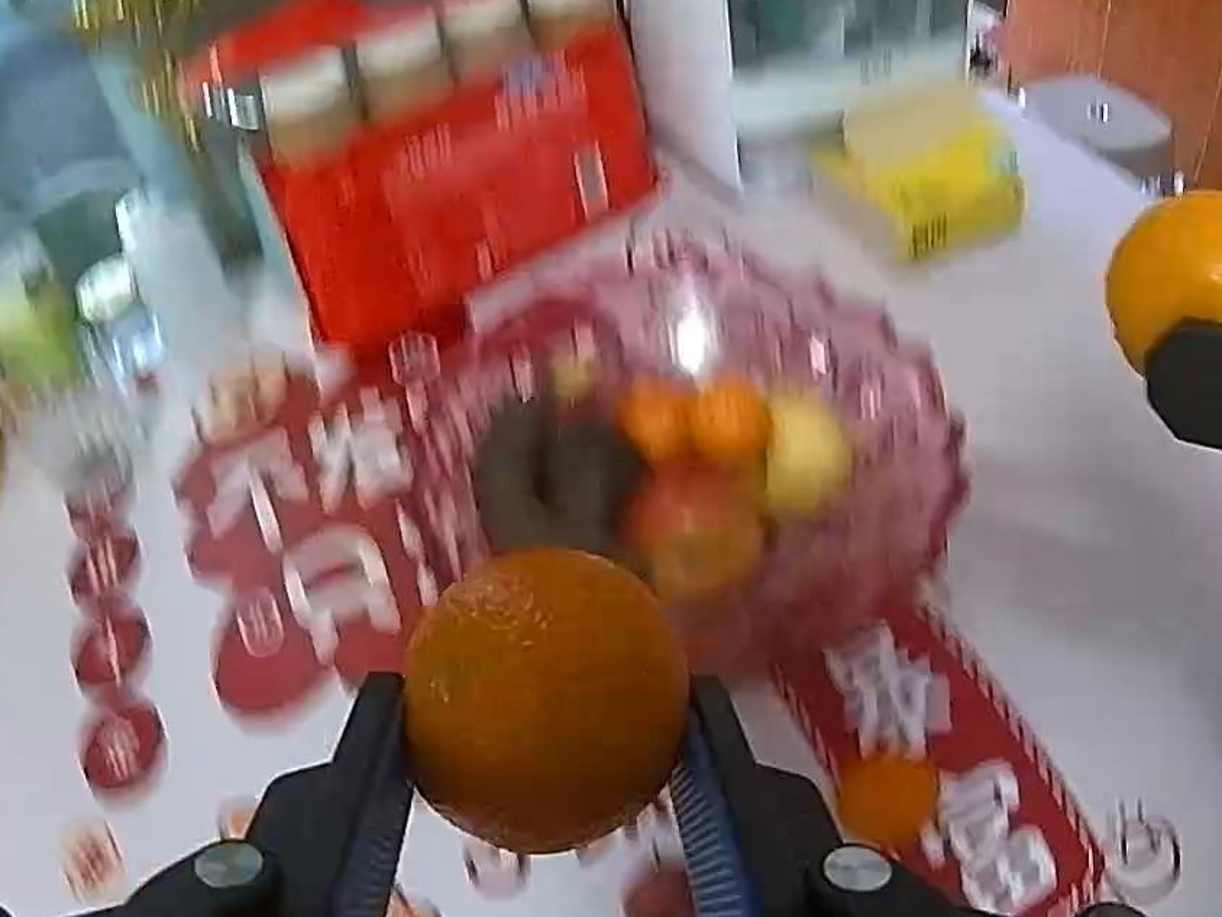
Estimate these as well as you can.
Using a depth slice that isolates whichever of the small orange located at [730, 425] and the large orange located at [545, 672] is nearer, would the slice exclude the large orange located at [545, 672]?

no

Asked to hand over the right-hand one of the two as seen in the picture, which would you give, the small orange located at [730, 425] or the large orange located at [545, 672]?

the small orange

Under the rule 'ignore the small orange located at [730, 425] unless it is the nearer of it and the large orange located at [545, 672] to the lens', is the small orange located at [730, 425] ignored?

yes

To set a block down between the large orange located at [545, 672] and the small orange located at [730, 425] in the image, which side of the large orange located at [545, 672] should it go on, right or left?

right

